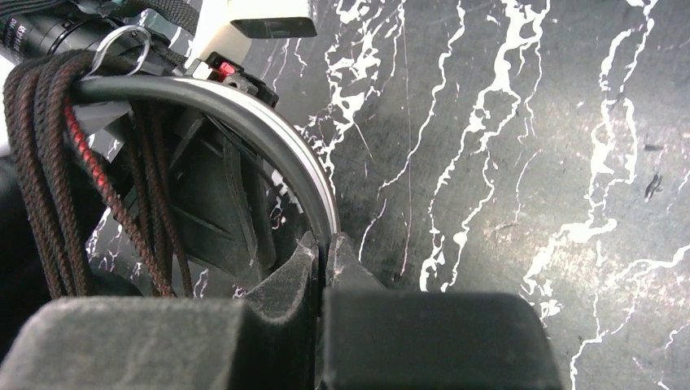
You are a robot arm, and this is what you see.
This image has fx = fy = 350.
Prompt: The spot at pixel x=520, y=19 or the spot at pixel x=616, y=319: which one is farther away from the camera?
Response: spot at pixel x=520, y=19

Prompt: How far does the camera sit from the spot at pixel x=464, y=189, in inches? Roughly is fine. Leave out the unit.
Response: 8

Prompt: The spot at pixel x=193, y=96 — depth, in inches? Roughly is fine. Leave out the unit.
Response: 5

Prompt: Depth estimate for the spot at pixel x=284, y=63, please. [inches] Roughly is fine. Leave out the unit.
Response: 12

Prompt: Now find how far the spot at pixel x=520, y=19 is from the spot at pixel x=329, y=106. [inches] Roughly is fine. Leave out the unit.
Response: 5

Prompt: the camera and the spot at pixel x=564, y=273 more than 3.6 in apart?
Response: yes

